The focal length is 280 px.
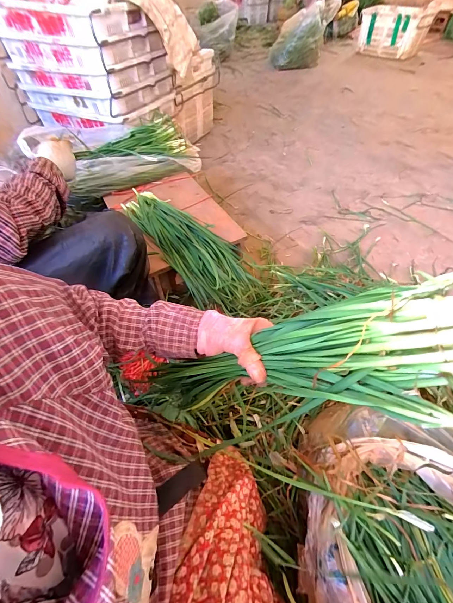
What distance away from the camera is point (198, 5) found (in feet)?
5.75

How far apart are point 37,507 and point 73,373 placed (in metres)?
0.10

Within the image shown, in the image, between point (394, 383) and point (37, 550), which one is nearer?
point (37, 550)

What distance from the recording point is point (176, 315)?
1.296 feet

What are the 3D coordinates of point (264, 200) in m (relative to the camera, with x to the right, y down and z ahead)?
(0.187, -0.498, 1.367)

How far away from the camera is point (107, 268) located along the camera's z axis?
575 mm

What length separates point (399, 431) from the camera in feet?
1.61

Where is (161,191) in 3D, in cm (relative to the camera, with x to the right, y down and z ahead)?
(-22.5, -37.9, 95.9)

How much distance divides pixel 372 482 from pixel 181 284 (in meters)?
0.69

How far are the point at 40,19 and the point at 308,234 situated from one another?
130.3 cm

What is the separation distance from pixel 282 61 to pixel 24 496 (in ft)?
8.90

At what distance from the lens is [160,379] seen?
446 mm

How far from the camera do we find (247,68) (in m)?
2.17

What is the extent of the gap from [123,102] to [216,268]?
893mm

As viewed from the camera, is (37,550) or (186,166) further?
(186,166)

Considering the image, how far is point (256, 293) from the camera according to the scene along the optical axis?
0.75m

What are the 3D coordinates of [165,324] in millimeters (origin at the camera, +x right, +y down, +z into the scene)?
(-85, 33, 389)

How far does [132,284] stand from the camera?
688 millimetres

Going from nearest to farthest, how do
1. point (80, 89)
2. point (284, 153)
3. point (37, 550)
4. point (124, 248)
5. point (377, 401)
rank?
point (37, 550), point (377, 401), point (124, 248), point (80, 89), point (284, 153)

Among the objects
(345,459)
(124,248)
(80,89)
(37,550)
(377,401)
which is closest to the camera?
(37,550)

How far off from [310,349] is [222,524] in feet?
0.94

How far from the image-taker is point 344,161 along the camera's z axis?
5.061ft

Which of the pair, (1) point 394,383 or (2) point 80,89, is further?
(2) point 80,89
